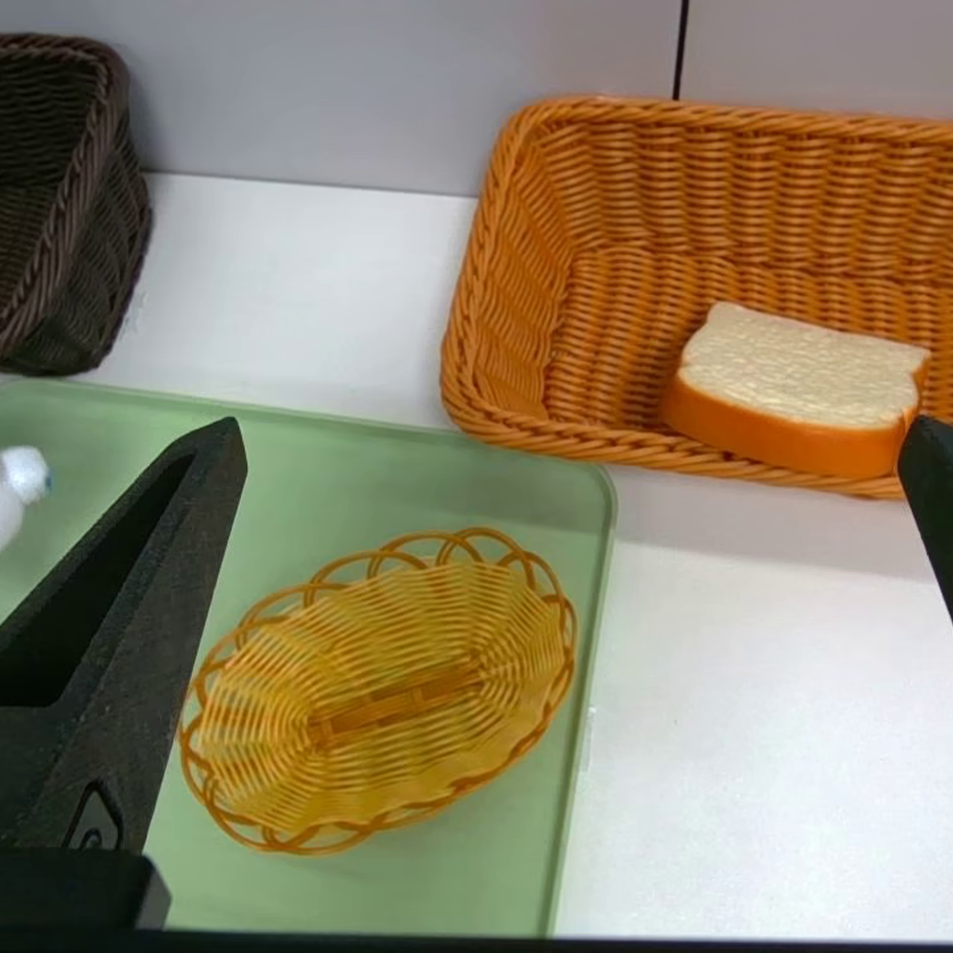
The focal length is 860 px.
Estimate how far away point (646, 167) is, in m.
0.457
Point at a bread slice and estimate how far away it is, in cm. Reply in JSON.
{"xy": [790, 392], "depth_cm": 36.1}
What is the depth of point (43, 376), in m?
0.510
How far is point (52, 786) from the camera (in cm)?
6.6
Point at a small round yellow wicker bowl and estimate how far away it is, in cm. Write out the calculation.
Location: (379, 690)
Endpoints: (192, 789), (561, 592)
Apparent size = sqrt((561 - 192)^2 + (789 - 592)^2) = 418 px
True size ≈ 18.3 cm
Distance = focal length * true size / apparent size = 860 * 18.3 / 418 = 37.7 cm
